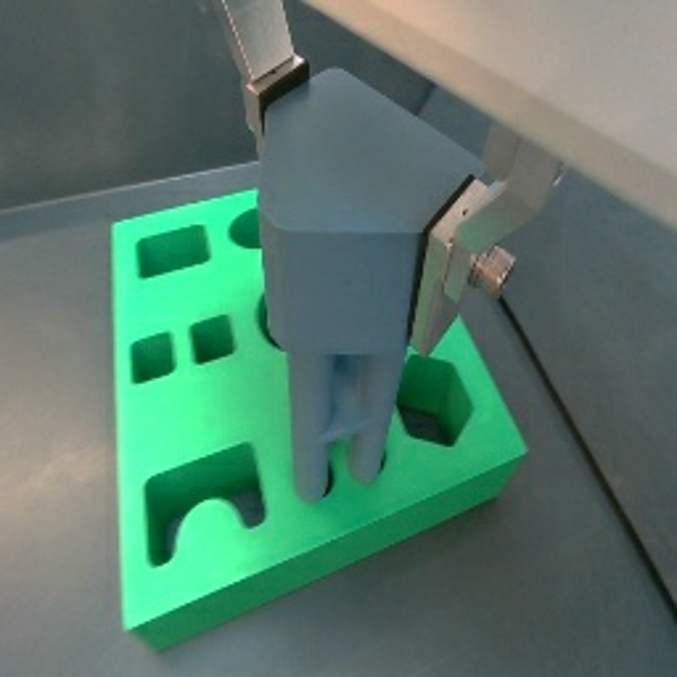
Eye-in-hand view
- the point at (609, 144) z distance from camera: 6.4 cm
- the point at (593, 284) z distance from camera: 30.6 cm
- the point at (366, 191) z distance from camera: 12.0 cm
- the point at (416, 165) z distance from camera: 12.6 cm
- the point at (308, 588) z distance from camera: 25.1 cm
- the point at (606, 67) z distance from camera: 6.1 cm
